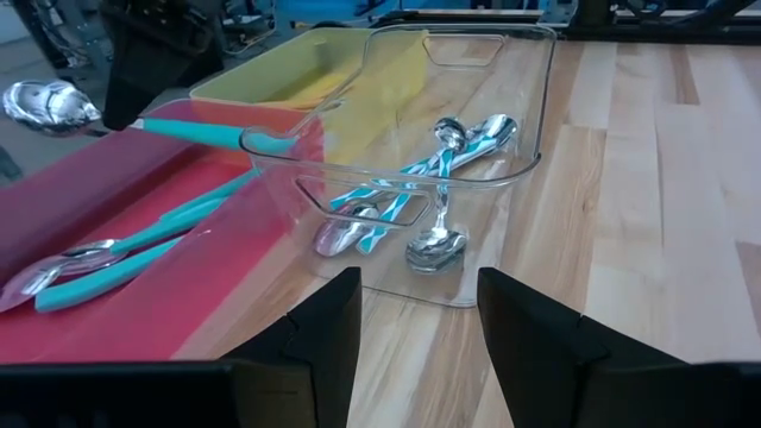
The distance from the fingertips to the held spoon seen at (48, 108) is 28.4 centimetres.
